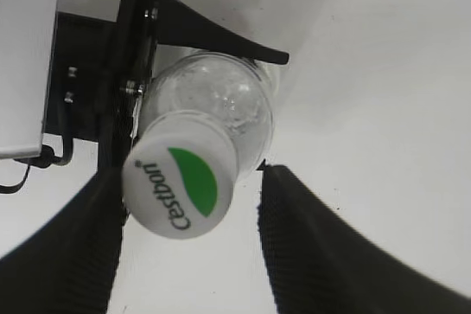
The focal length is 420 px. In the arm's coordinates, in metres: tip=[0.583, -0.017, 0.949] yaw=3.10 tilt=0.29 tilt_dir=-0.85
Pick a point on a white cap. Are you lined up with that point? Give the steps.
White cap: pixel (179, 187)
Going straight down, the gripper lands at: (192, 198)
Gap right in the image ≈ -0.002 m
Gap up in the image ≈ 0.006 m
Image right, in the arm's axes = (cos(yaw), sin(yaw)) = (cos(3.10), sin(3.10)) = (-0.999, 0.042)
Image up, in the arm's axes = (-sin(yaw), cos(yaw)) = (-0.042, -0.999)
Move = gap right · image right + gap up · image up = -0.002 · (-0.999, 0.042) + 0.006 · (-0.042, -0.999) = (0.002, -0.006) m
Target = tip + move = (0.583, -0.017) + (0.002, -0.006) = (0.585, -0.023) m
Distance to move = √(0.002² + (-0.006)²) = 0.006 m
Lined up (within 0.02 m)? 0.006 < 0.02, so yes
